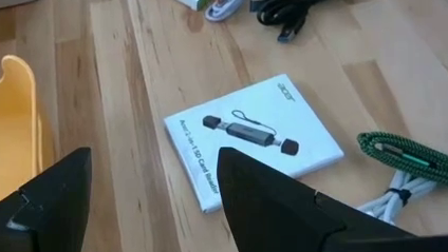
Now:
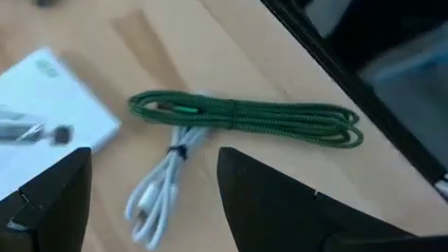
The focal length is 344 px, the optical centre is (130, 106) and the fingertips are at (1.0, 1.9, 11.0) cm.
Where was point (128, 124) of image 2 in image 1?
[348, 155]
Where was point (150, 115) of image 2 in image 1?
[377, 154]
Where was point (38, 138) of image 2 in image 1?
[270, 144]
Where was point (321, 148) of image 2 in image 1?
out of view
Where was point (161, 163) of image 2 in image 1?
[378, 199]
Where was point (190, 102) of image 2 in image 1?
[422, 154]
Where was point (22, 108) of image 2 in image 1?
[258, 117]
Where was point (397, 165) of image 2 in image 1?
out of view
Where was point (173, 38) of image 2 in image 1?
[406, 93]
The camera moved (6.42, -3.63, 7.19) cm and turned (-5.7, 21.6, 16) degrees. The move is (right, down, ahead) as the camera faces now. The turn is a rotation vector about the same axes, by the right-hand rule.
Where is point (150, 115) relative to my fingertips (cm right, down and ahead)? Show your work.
Same point in image 1: (377, 154)
Lens distortion: small
Without the rotation = (377, 154) rotated by (5.7, -21.6, -16) degrees = (216, 72)
Disparity in x = 216 - 150 = 66 px
Pixels from centre = 216 - 130 = 86 px
Depth = (focal length × move right - pixels from centre × move ahead) / disparity = (344 × 6.42 - 86 × 7.19) / 66 = (2208.48 - 618.34) / 66 = 1590.14 / 66 = 24.1 cm
Right of the camera = (x - centre x) × depth / focal length = (150 - 130) × 24.1 / 344 = 1.4 cm
Down from the camera = (y - centre y) × depth / focal length = (115 - 106) × 24.1 / 344 = 0.6 cm
From the fingertips = (right, down, depth) - fingertips = (1.4, 0.6, 24.1) - (1.0, 1.9, 11.0) = (0.4, -1.3, 13.1) cm
Between the fingers? no
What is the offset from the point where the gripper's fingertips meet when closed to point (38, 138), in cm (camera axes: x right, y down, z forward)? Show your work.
Same point in image 1: (270, 144)
Lens distortion: small
Without the rotation = (270, 144) rotated by (5.7, -21.6, -16) degrees = (135, 88)
Disparity in x = 135 - 38 = 97 px
Pixels from centre = 135 - 130 = 5 px
Depth = (focal length × move right - pixels from centre × move ahead) / disparity = (344 × 6.42 - 5 × 7.19) / 97 = (2208.48 - 35.95) / 97 = 2172.53 / 97 = 22.4 cm
Right of the camera = (x - centre x) × depth / focal length = (38 - 130) × 22.4 / 344 = -6.0 cm
Down from the camera = (y - centre y) × depth / focal length = (138 - 106) × 22.4 / 344 = 2.1 cm
From the fingertips = (right, down, depth) - fingertips = (-6.0, 2.1, 22.4) - (1.0, 1.9, 11.0) = (-7.0, 0.2, 11.4) cm
Between the fingers? no
